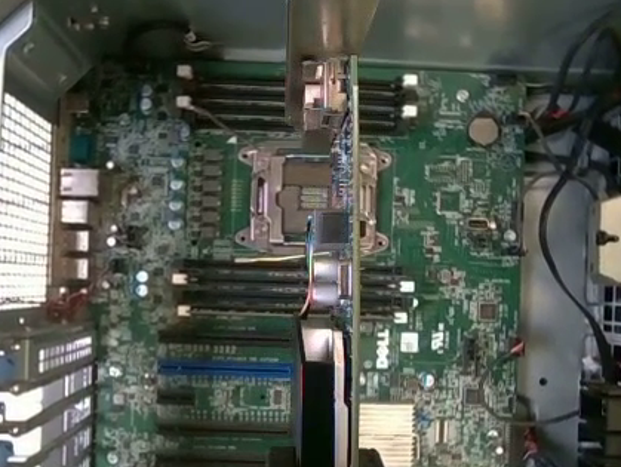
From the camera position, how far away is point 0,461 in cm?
26.0

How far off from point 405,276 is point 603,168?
160mm

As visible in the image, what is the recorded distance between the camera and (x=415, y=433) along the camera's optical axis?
1.272 ft

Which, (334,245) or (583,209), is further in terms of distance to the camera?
(583,209)

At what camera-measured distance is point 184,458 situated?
0.37 m

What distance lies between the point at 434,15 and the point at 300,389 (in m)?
0.26

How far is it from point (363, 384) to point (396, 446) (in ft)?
0.15

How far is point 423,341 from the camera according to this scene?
0.40 m

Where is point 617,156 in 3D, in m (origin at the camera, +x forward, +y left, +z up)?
(0.392, -0.198, 0.049)

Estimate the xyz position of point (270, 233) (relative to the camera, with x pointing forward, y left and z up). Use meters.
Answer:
(0.390, 0.027, -0.001)

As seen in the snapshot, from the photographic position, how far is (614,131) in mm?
400

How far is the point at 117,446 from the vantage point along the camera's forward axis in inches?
14.81

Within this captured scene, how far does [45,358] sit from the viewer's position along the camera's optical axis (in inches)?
11.59

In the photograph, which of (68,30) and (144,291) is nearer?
(68,30)

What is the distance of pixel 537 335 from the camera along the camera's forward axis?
0.41 metres

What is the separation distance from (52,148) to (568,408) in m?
0.39

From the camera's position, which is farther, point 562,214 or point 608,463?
point 562,214

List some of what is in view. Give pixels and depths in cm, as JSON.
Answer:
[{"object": "gpu", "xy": [326, 371], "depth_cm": 14.1}]
